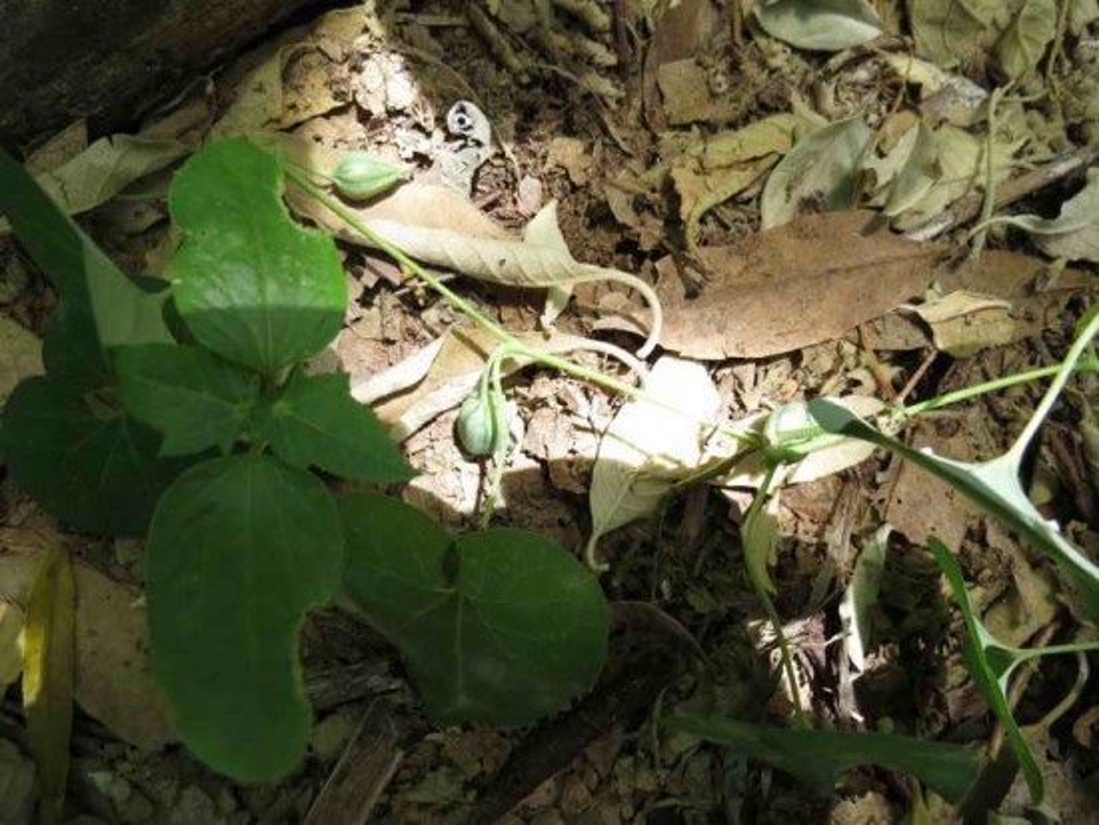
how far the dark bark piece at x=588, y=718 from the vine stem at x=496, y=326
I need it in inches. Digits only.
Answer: 3.6
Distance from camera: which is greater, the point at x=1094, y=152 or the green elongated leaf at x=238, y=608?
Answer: point at x=1094, y=152
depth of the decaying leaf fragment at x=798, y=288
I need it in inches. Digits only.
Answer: 14.7
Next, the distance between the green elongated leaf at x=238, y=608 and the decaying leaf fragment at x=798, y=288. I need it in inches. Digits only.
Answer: 6.1
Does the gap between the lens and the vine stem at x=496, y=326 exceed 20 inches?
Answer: No
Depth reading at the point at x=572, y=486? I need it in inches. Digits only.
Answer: 14.0
